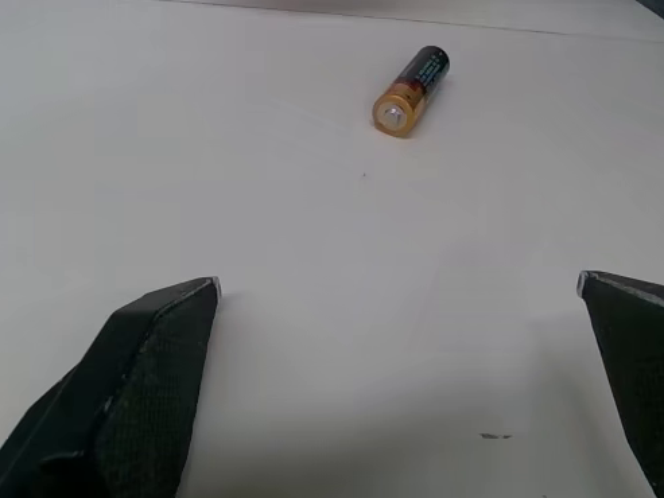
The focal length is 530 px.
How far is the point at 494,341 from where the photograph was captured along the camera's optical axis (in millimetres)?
113

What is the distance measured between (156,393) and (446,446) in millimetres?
53

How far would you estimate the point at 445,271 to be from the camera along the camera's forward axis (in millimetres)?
126

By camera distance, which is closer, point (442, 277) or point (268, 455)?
point (268, 455)

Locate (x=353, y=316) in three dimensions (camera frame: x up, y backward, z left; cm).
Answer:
(-1.5, -11.3, -0.5)

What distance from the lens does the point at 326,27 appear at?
0.716 feet

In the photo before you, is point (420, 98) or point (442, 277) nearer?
point (442, 277)

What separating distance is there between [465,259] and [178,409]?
78 mm

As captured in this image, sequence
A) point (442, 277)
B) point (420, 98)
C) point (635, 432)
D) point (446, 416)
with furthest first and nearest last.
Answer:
point (420, 98) → point (442, 277) → point (446, 416) → point (635, 432)

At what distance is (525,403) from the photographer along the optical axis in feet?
0.337

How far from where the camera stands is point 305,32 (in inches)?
8.25

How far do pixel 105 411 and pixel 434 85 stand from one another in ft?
0.499

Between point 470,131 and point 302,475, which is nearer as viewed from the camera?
point 302,475

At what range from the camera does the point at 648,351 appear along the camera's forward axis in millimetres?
78

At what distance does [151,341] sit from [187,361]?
0.61 inches

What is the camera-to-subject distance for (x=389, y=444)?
95mm

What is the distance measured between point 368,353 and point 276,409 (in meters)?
0.023

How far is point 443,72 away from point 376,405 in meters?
0.132

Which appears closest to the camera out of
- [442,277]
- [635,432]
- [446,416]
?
[635,432]

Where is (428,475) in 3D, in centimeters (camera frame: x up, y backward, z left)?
(-4.0, -9.2, -1.7)

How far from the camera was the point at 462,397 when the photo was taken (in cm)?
10.3

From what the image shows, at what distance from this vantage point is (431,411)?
0.101 meters

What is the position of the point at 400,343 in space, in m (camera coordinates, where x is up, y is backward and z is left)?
(-0.020, -0.110, -0.014)
